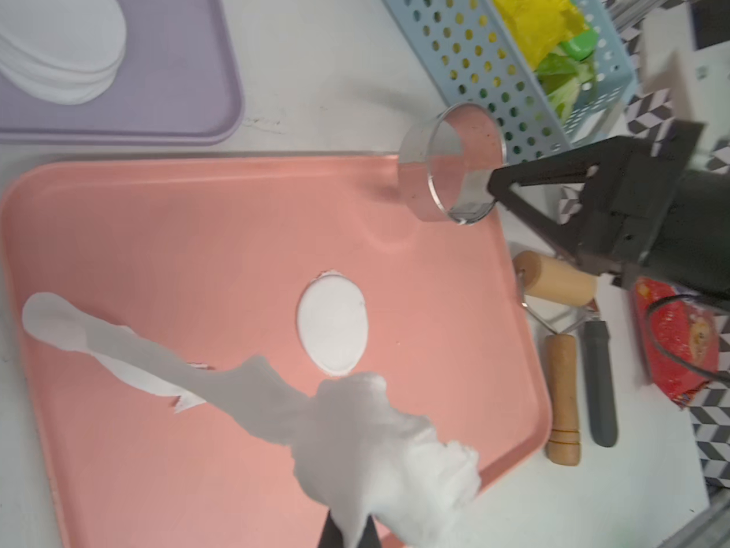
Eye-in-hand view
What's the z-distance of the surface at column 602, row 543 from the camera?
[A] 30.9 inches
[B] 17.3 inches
[B]
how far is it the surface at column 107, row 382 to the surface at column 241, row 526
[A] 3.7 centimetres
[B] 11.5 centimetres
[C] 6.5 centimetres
[B]
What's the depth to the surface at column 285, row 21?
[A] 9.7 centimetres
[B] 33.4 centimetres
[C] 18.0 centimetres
[B]
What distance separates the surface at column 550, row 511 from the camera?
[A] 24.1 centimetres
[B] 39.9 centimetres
[B]
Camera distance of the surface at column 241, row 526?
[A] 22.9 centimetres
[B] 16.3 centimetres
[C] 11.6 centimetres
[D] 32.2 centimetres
[A]
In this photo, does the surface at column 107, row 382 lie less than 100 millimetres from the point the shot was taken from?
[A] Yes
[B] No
[B]
